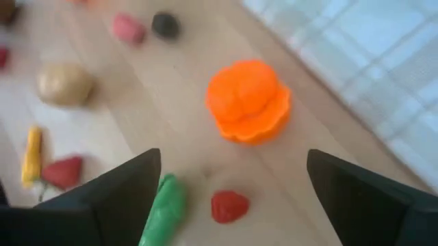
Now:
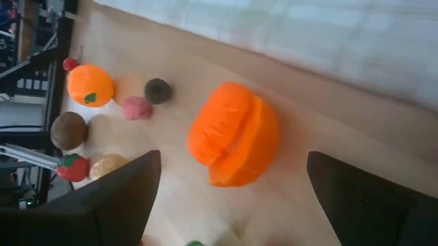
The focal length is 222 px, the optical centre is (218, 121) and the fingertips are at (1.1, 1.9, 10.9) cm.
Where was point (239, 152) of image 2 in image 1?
[258, 121]
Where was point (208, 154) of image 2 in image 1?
[234, 113]
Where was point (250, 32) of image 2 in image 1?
[291, 28]
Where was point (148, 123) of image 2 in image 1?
[133, 48]
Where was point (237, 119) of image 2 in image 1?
[266, 96]
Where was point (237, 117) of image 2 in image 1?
[266, 95]
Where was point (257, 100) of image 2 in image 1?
[286, 89]
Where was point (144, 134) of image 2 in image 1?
[122, 58]
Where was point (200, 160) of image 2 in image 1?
[215, 113]
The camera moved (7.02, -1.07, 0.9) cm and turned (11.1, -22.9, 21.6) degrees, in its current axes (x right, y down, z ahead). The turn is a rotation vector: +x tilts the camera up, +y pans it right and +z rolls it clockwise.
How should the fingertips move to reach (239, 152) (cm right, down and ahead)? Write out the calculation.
Same point in image 1: (258, 121)
Lens distortion: small
Corrected for the turn = (258, 121) rotated by (-11.1, 22.9, -21.6) degrees = (367, 131)
Disparity in x = 367 - 239 = 128 px
Pixels from centre = 367 - 218 = 149 px
Depth = (focal length · move right - pixels from centre · move ahead) / disparity = (222 · 7.02 - 149 · 0.9) / 128 = (1558.44 - 134.1) / 128 = 1424.34 / 128 = 11.1 cm
Right of the camera = (x - centre x) · depth / focal length = (239 - 218) · 11.1 / 222 = 1.1 cm
Down from the camera = (y - centre y) · depth / focal length = (152 - 121) · 11.1 / 222 = 1.5 cm
From the fingertips = (right, down, depth) - fingertips = (1.1, 1.5, 11.1) - (1.1, 1.9, 10.9) = (0.0, -0.4, 0.2) cm
Between the fingers? yes
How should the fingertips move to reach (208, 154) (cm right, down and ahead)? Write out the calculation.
Same point in image 1: (234, 113)
Lens distortion: small
Corrected for the turn = (234, 113) rotated by (-11.1, 22.9, -21.6) degrees = (334, 133)
Disparity in x = 334 - 208 = 126 px
Pixels from centre = 334 - 218 = 116 px
Depth = (focal length · move right - pixels from centre · move ahead) / disparity = (222 · 7.02 - 116 · 0.9) / 126 = (1558.44 - 104.4) / 126 = 1454.04 / 126 = 11.5 cm
Right of the camera = (x - centre x) · depth / focal length = (208 - 218) · 11.5 / 222 = -0.5 cm
Down from the camera = (y - centre y) · depth / focal length = (154 - 121) · 11.5 / 222 = 1.7 cm
From the fingertips = (right, down, depth) - fingertips = (-0.5, 1.7, 11.5) - (1.1, 1.9, 10.9) = (-1.6, -0.2, 0.6) cm
Between the fingers? maybe
